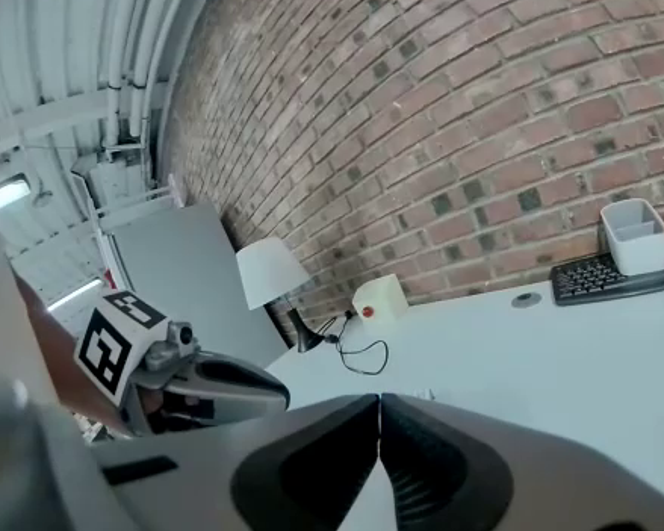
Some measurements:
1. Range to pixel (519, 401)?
about 17.0cm
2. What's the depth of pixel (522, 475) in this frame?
about 2.9cm
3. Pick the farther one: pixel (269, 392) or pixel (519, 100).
pixel (519, 100)
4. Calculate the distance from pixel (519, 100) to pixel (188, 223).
about 127.4cm
